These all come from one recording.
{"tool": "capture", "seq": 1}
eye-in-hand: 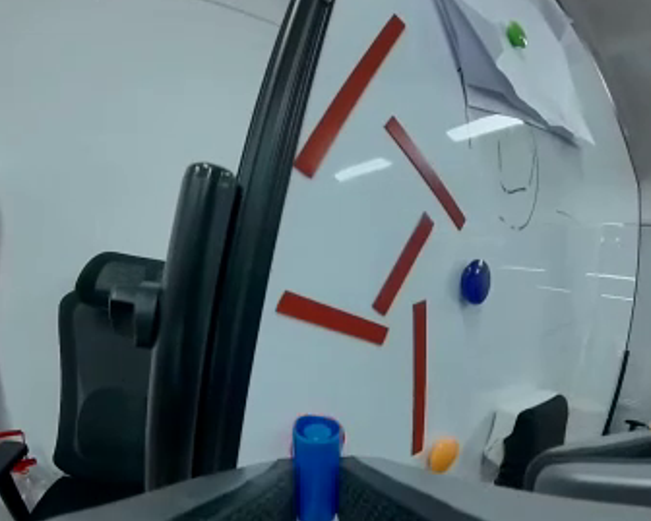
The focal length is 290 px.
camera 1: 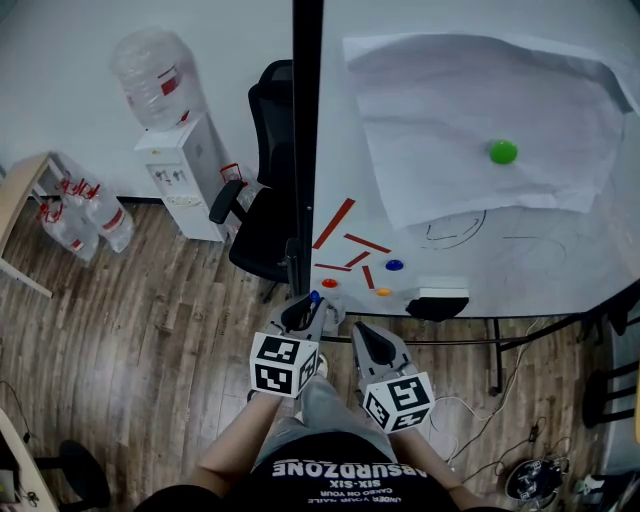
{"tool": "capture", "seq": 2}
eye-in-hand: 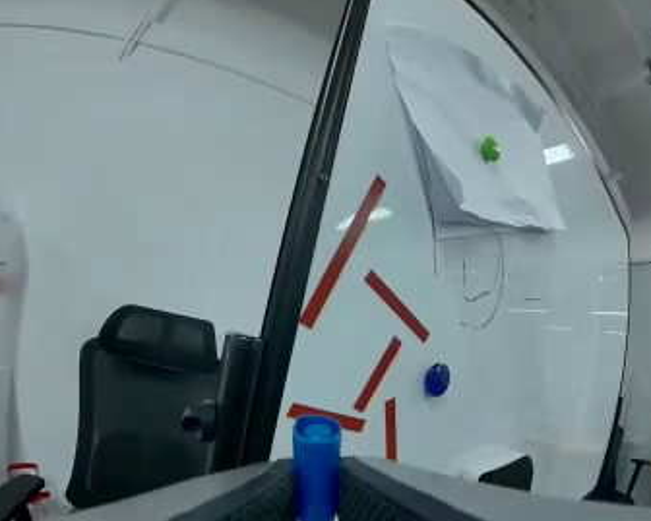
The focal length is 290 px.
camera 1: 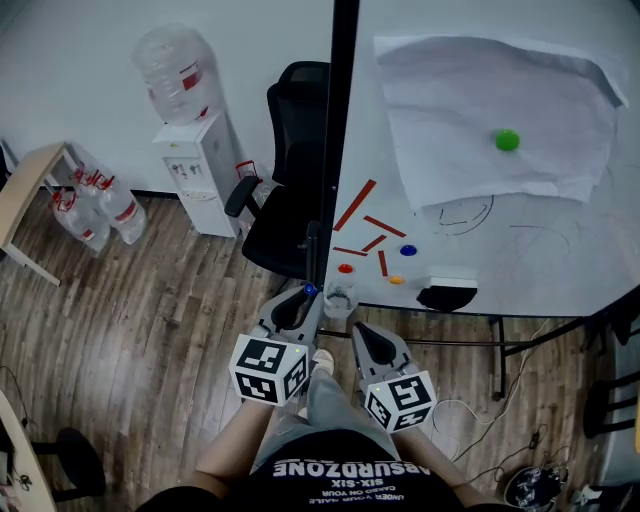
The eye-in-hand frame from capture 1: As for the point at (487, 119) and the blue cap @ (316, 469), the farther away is the point at (487, 119).
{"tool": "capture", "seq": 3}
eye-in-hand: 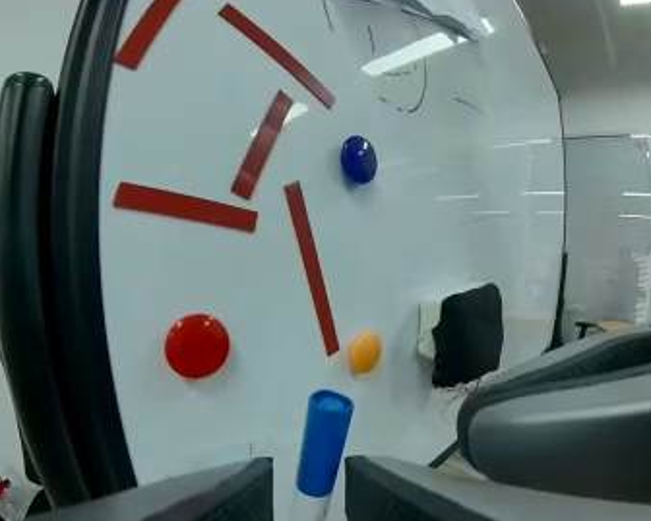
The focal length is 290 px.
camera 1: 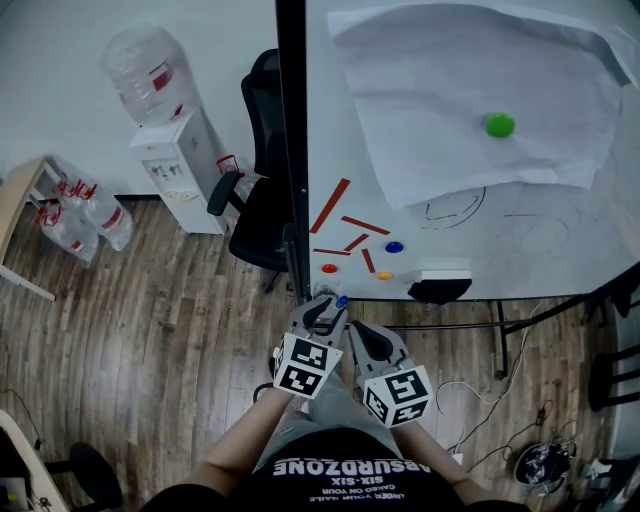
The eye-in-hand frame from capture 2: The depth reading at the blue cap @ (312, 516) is 9 centimetres.
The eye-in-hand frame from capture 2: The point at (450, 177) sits 23 centimetres from the camera.
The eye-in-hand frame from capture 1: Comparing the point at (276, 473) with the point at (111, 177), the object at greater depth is the point at (111, 177).
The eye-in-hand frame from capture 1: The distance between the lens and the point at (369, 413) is 15 centimetres.
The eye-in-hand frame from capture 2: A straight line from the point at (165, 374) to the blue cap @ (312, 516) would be 83 centimetres long.
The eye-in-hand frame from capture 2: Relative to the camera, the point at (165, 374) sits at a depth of 74 centimetres.
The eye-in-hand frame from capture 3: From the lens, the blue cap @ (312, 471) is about 9 centimetres away.
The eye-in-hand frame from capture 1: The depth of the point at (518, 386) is 24 centimetres.
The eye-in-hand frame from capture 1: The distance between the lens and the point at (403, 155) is 16 centimetres.
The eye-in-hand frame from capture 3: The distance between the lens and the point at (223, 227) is 13 centimetres.
